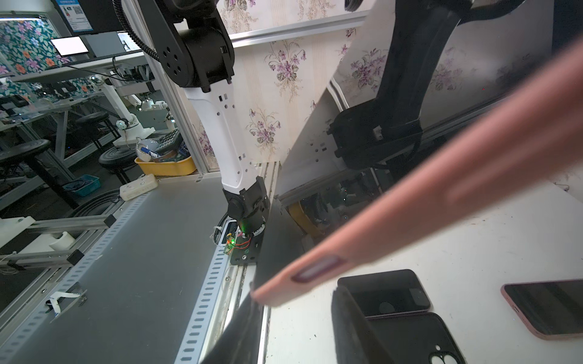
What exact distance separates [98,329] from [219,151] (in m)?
0.398

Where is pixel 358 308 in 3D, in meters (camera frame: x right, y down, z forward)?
(0.023, 0.045, 0.076)

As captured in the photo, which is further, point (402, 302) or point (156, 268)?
point (156, 268)

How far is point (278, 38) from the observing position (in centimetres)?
55.1

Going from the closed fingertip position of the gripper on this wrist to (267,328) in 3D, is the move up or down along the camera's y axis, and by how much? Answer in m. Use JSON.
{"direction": "down", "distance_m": 0.193}

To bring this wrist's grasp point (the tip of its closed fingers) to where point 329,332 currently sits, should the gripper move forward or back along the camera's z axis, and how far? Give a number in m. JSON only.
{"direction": "forward", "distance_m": 0.246}

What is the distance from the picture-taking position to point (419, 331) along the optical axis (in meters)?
0.322

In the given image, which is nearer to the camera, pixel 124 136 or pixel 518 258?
pixel 518 258

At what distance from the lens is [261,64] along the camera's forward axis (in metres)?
0.618

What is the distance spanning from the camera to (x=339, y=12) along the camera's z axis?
54.7 cm

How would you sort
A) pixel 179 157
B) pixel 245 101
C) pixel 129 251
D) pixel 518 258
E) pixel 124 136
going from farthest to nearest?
pixel 124 136 > pixel 179 157 > pixel 245 101 > pixel 129 251 > pixel 518 258

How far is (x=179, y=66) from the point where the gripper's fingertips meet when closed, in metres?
0.312

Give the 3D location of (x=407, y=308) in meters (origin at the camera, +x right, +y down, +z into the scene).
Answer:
(0.188, 0.203, 0.345)

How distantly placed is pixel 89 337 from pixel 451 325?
64.0 centimetres

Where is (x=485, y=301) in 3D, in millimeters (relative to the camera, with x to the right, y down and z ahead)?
(319, 193, 344)

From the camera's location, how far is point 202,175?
0.779 meters

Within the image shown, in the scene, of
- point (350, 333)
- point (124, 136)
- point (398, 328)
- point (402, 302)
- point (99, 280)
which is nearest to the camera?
point (350, 333)

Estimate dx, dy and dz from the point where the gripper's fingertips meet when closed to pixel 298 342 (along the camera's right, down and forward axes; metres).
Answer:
(0.005, 0.200, 0.241)

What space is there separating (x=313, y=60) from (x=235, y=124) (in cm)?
38.2

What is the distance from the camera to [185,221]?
595 millimetres

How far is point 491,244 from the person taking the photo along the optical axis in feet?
1.376

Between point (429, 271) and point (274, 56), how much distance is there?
63.8 centimetres

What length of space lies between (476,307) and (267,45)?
725mm

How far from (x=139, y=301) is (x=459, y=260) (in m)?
0.654

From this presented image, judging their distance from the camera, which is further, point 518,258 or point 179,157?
point 179,157

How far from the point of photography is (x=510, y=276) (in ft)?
1.207

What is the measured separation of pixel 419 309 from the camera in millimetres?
341
